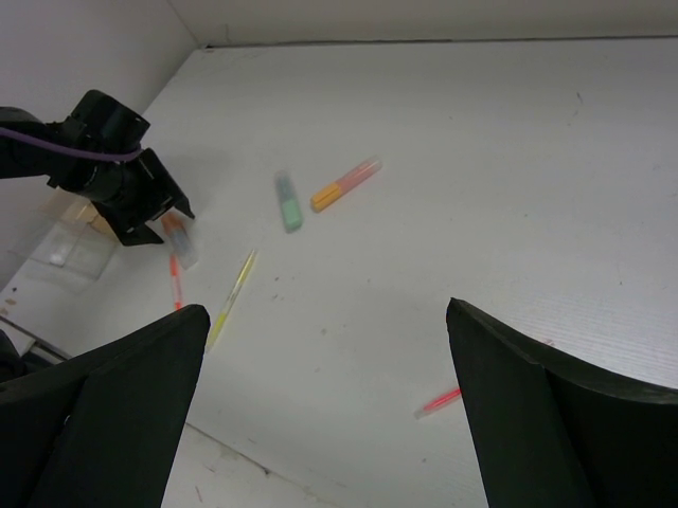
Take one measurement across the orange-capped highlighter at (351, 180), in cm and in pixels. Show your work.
True span ≈ 11.9 cm
Opposite edges: (312, 206), (380, 161)
Span in pixels = √((380 - 312)² + (206 - 161)²) = 82 px
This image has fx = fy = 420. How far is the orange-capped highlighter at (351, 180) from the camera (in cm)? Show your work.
Depth = focal length × true span / span in pixels = 420 × 11.9 / 82 = 61.0 cm
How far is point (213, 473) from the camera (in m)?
0.452
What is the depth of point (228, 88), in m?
0.844
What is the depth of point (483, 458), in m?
0.111
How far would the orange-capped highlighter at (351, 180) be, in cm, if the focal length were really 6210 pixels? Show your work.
Depth = focal length × true span / span in pixels = 6210 × 11.9 / 82 = 901.2 cm
